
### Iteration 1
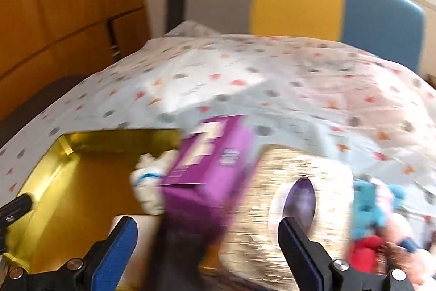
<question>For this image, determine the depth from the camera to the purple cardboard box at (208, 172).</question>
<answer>17.6 cm</answer>

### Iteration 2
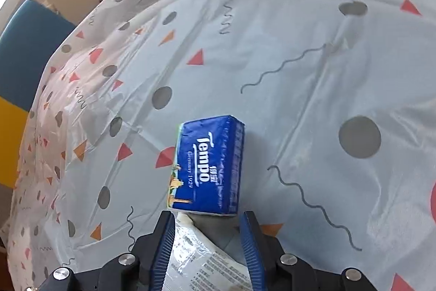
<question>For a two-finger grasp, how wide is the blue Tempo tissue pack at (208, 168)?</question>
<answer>5.3 cm</answer>
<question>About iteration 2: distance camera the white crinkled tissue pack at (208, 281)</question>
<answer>12.8 cm</answer>
